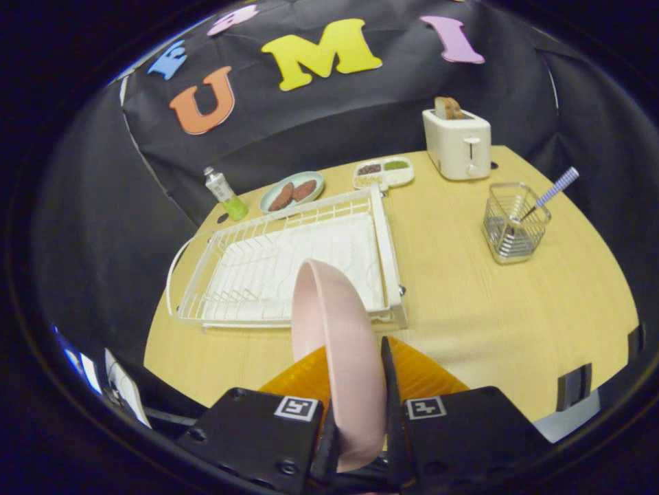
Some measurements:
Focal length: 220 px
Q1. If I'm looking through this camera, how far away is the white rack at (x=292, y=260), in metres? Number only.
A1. 0.446

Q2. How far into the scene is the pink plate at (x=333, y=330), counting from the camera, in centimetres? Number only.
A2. 9.7

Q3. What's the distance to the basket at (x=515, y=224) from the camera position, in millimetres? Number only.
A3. 206

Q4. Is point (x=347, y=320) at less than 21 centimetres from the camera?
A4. Yes

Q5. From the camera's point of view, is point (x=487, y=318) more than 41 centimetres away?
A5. No

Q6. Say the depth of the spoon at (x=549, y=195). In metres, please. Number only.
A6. 0.171

